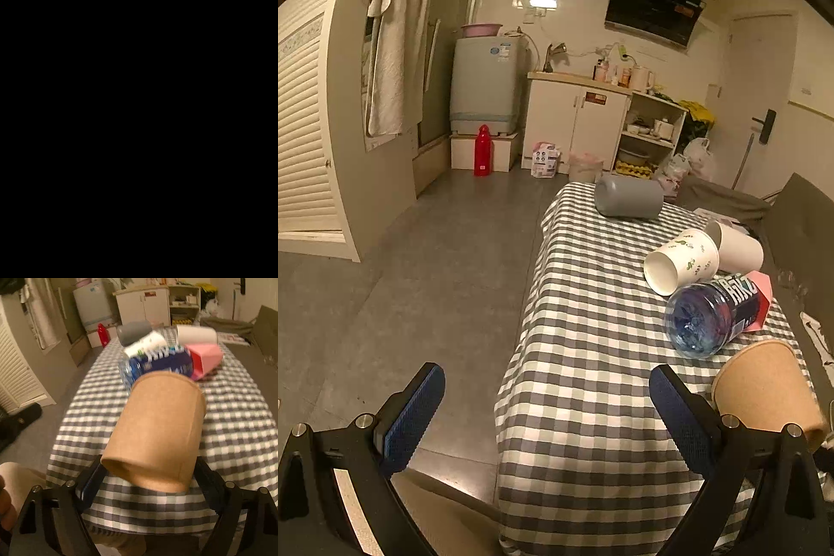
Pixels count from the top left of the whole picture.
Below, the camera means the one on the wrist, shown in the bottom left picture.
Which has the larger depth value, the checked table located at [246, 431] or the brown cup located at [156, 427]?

The checked table is further away.

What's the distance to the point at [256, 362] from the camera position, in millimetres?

Somewhere near 532 millimetres.

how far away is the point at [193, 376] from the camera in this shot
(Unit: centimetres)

Approximately 20.2 centimetres.

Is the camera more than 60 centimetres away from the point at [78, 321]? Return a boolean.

true

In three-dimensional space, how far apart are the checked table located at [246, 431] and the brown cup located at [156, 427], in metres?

About 0.156 metres, straight-line.

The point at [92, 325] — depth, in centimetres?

Depth: 148.9 centimetres.

